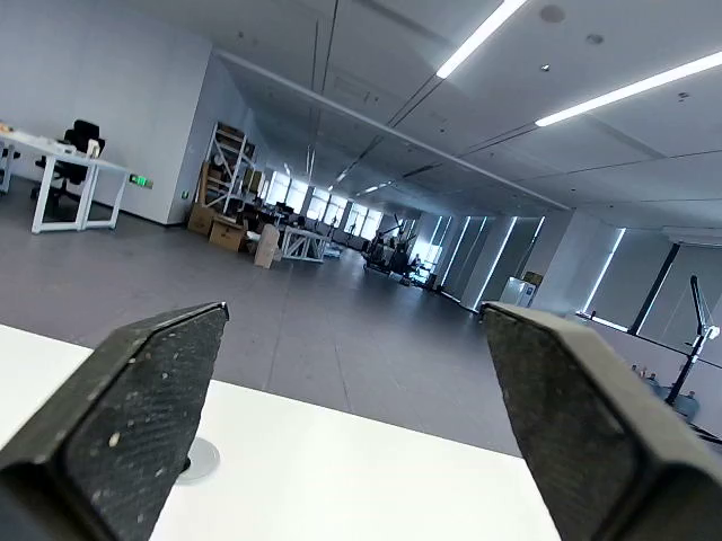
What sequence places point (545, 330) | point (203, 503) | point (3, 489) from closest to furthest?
point (3, 489)
point (545, 330)
point (203, 503)

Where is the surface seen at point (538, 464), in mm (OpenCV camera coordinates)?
(38, 36, 71)

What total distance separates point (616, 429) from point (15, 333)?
524 millimetres

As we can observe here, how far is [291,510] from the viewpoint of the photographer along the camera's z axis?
308 mm

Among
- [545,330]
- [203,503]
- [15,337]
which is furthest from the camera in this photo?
[15,337]

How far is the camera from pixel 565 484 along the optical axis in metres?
0.063

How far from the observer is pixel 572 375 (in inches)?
2.43

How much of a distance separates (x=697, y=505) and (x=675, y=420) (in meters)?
0.013

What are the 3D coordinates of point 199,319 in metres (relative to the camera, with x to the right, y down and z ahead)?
(-0.038, 0.007, 0.084)

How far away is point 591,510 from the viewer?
0.187 feet

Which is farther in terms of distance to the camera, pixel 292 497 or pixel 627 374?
pixel 292 497

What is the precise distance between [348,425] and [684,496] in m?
0.466

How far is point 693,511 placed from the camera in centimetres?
4.4

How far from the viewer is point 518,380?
0.079 metres

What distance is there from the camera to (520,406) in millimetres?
78

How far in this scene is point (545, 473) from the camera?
69mm

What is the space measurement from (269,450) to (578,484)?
1.191 ft

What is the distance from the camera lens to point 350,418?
1.633 feet

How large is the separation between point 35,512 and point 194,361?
0.041m

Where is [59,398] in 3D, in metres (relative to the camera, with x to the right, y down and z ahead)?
(-0.047, 0.017, 0.054)

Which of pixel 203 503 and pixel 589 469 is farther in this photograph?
pixel 203 503

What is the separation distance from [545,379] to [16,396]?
411 mm
